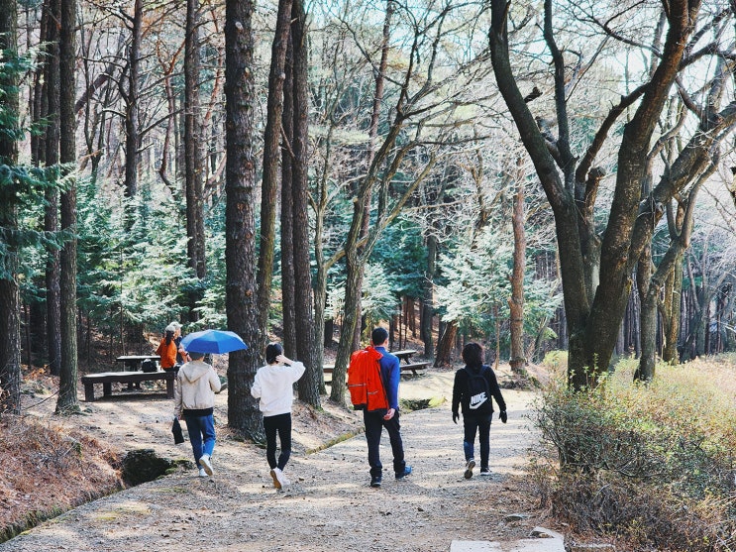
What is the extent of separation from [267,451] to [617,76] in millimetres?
13395

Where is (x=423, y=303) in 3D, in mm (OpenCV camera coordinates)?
(2978, 1489, 38875)

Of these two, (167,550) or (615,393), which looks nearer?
(167,550)

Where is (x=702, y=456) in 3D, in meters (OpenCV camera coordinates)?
(3.39, 1.83, 7.34)

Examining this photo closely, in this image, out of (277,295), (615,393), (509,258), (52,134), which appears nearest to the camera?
(615,393)

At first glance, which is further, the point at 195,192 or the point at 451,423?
the point at 195,192

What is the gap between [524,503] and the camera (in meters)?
7.23

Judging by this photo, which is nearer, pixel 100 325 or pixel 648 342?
pixel 648 342

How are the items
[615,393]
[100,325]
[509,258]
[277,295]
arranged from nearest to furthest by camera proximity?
[615,393] < [100,325] < [509,258] < [277,295]

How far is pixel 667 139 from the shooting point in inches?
552

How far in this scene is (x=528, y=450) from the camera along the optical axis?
737 cm

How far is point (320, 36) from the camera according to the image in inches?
763

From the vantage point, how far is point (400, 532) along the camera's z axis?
6812 mm

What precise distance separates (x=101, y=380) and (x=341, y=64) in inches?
412

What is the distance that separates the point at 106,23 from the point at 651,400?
81.1ft

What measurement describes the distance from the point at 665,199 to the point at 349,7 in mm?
10385

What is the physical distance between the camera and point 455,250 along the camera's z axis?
32.7 meters

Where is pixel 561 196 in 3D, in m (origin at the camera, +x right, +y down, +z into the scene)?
(2.47, -1.01, 9.26)

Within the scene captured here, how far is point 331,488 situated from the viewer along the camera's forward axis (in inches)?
356

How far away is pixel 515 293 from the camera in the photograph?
84.6ft

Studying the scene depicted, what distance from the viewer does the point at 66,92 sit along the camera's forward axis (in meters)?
13.0

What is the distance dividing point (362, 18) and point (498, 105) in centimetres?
394

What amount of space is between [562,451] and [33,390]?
12124 millimetres
